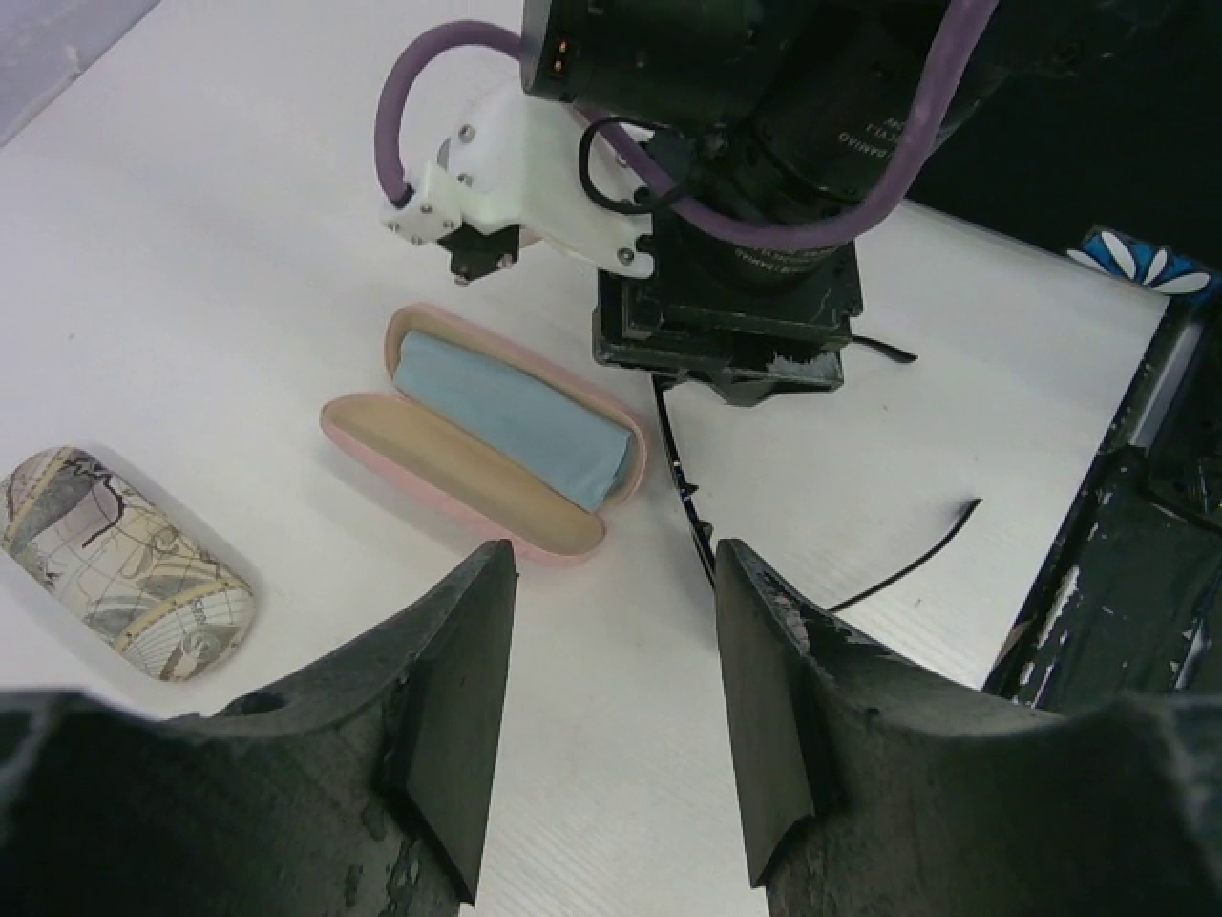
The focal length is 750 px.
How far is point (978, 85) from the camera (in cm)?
17.3
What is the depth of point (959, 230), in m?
0.442
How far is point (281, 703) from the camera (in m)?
0.071
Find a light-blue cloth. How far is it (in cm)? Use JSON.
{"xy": [503, 405], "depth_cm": 39.2}
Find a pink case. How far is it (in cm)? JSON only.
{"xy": [392, 434], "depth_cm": 40.4}
